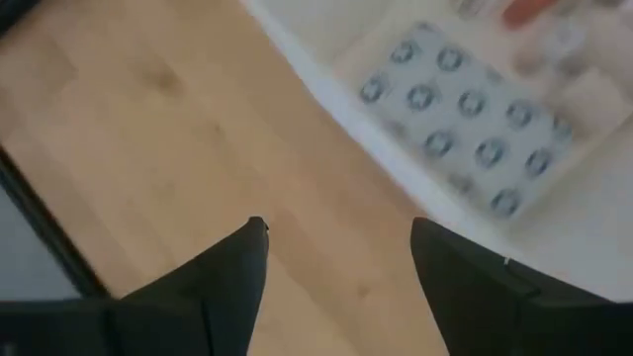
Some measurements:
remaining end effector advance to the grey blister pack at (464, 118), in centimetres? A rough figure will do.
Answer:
21 cm
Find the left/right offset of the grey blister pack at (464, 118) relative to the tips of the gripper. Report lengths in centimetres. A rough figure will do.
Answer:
Right by 13 cm
